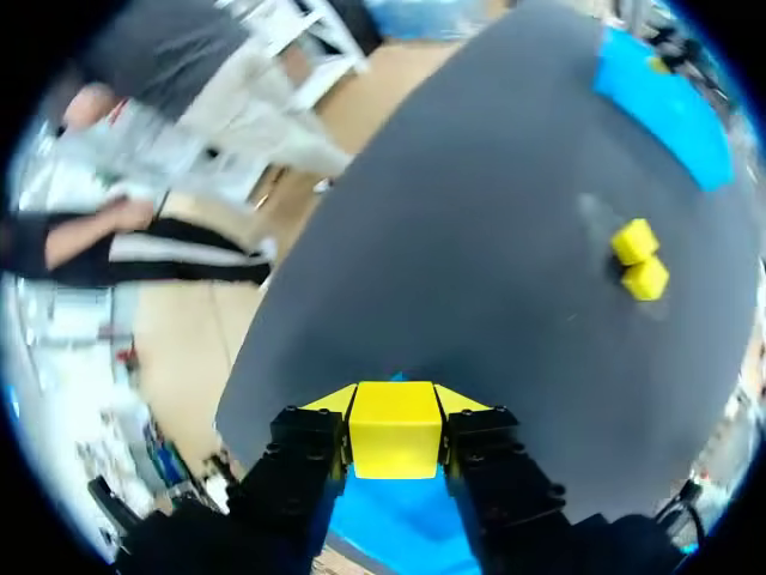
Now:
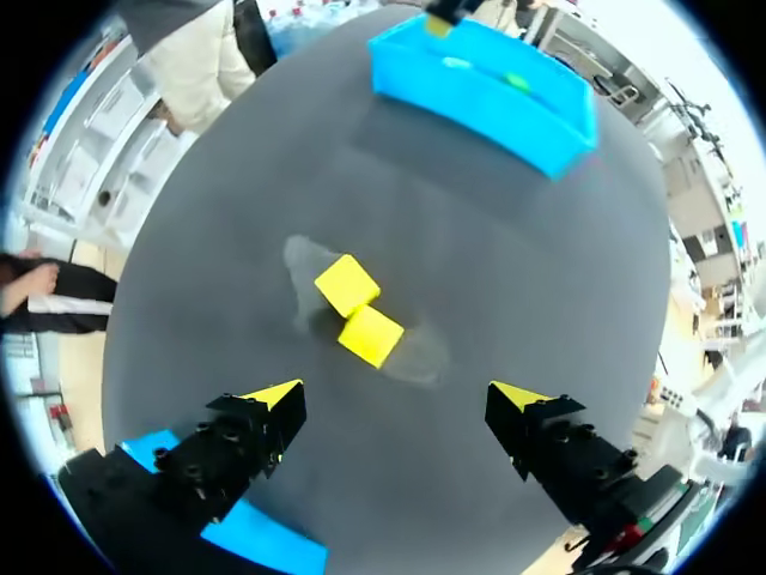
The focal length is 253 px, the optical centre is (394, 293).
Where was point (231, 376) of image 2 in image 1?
[530, 310]
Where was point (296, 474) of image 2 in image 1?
[563, 408]
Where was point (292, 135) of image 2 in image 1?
[550, 107]
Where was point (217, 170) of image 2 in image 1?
[480, 115]
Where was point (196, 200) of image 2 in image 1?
[463, 136]
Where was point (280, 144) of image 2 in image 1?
[543, 111]
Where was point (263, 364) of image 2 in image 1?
[566, 298]
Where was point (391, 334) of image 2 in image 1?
[662, 278]
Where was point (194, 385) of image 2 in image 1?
[474, 322]
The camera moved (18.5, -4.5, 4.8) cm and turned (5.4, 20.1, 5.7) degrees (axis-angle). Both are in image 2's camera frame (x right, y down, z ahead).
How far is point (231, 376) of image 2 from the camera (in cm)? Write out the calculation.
Match in image 1: (530, 310)
Lens distortion: too large to triangulate
Depth ≈ 17.5 cm
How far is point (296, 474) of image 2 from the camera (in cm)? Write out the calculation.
Match in image 1: (563, 408)
Lens distortion: too large to triangulate
Depth ≈ 16.6 cm
